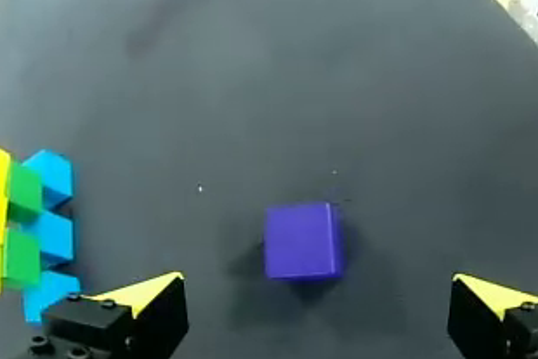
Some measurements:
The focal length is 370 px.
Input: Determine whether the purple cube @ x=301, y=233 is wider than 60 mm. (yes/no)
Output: No
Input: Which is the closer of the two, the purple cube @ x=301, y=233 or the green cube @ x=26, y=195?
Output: The purple cube
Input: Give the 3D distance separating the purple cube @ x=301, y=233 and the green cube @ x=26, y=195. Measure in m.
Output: ~0.180 m
